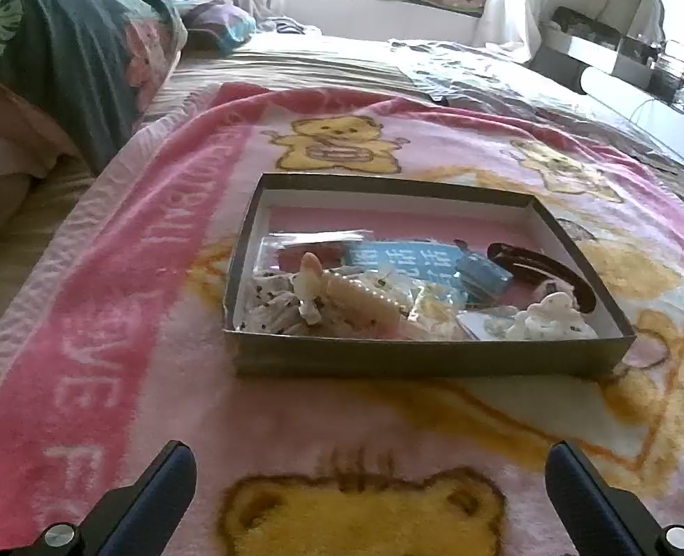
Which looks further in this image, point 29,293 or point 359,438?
point 29,293

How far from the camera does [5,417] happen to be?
210mm

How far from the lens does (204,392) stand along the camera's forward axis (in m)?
0.252

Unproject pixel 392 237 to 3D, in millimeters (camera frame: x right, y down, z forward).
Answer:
(47, -39, 407)

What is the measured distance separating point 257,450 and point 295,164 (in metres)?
0.381

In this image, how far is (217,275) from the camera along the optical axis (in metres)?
0.347

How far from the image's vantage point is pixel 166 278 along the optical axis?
0.340 metres

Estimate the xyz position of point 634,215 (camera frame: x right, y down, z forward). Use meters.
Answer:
(0.447, -0.110, 0.551)

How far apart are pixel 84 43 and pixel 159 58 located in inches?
6.05

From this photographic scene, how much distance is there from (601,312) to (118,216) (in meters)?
0.472

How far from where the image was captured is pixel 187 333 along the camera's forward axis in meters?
0.292

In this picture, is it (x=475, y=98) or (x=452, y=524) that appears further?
(x=475, y=98)

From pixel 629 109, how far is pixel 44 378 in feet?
7.884

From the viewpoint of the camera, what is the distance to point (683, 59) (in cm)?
155.8

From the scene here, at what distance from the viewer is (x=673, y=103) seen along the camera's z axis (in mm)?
1658

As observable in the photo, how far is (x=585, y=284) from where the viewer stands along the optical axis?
1.072 feet

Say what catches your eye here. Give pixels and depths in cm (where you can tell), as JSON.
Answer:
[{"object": "cream beaded clip", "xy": [361, 296], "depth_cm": 29.1}, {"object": "white flower-shaped clip", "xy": [550, 317], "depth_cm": 28.2}, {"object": "shallow cardboard box", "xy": [425, 352], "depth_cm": 25.7}, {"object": "dark curved hair clip", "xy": [550, 272], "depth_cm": 34.7}, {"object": "pink teddy-bear blanket", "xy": [368, 443], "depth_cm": 23.2}, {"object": "blue printed card", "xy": [404, 264]}]

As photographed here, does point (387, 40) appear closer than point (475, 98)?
No
